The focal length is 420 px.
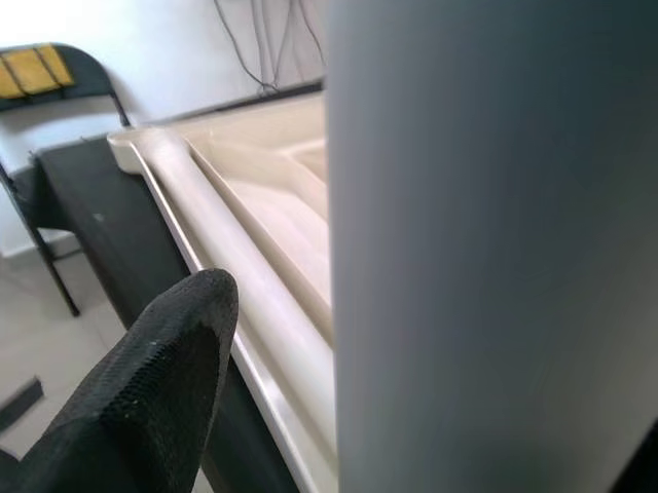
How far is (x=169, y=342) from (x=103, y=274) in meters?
0.262

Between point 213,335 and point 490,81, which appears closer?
point 490,81

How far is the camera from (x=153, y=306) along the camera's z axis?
0.257 feet

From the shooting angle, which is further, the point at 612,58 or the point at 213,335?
the point at 213,335

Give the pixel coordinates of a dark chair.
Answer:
[90, 76]

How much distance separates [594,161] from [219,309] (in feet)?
0.256

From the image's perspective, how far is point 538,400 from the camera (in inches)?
2.70

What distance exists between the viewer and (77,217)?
0.356m

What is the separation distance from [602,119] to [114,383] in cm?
9.2

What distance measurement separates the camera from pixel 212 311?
0.083 metres

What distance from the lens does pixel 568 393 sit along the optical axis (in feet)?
0.222

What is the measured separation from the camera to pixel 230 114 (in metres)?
0.471

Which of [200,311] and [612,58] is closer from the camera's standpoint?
[612,58]

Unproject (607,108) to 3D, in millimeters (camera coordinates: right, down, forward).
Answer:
(47, -22, 70)

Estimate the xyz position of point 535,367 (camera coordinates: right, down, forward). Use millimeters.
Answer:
(33, 20, 67)

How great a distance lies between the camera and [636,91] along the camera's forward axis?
0.060 metres

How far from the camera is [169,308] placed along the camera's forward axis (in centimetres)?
7.6
